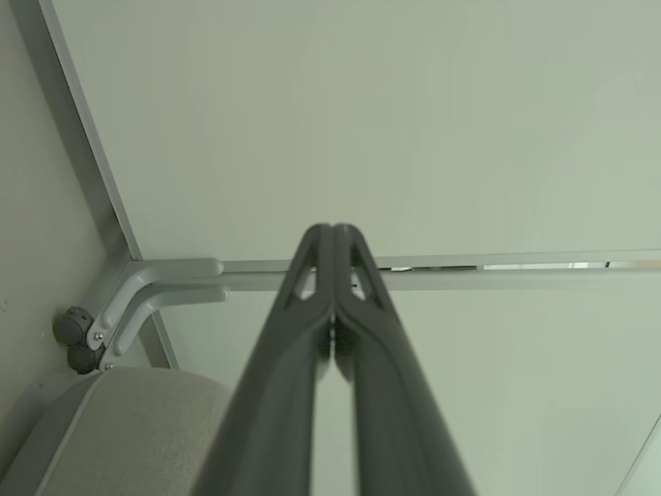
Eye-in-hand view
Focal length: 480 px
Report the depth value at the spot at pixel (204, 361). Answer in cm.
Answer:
109 centimetres
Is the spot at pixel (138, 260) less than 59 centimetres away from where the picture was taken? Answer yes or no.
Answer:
no
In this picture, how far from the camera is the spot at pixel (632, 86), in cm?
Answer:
68 centimetres
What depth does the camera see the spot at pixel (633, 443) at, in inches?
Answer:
49 inches
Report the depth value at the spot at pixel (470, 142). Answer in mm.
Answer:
749 millimetres
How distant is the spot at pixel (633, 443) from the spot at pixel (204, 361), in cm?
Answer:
109 centimetres
